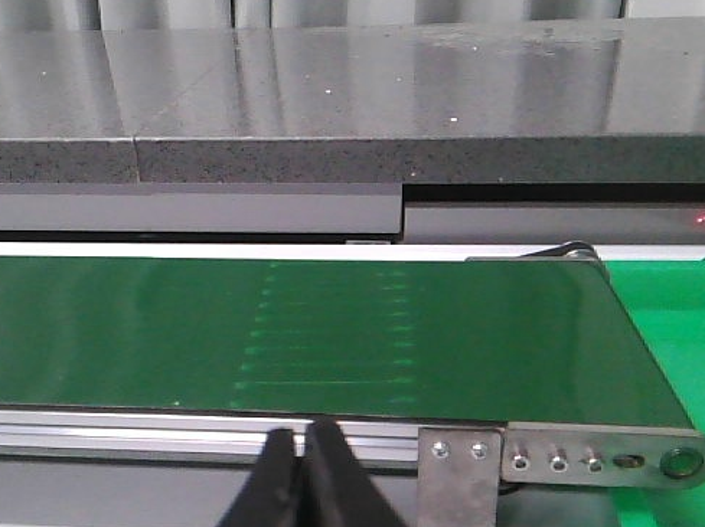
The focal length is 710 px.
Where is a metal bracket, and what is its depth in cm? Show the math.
Position in the image: (460, 460)
Opposite edges: (418, 491), (498, 491)
Size in pixels = 498 - 418 = 80 px
Physical size ≈ 3.3 cm
Distance from the camera = focal length · physical size / size in pixels = 710 · 3.3 / 80 = 29.3 cm
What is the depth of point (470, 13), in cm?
115.5
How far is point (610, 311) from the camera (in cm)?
36.3
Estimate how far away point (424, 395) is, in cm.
30.6
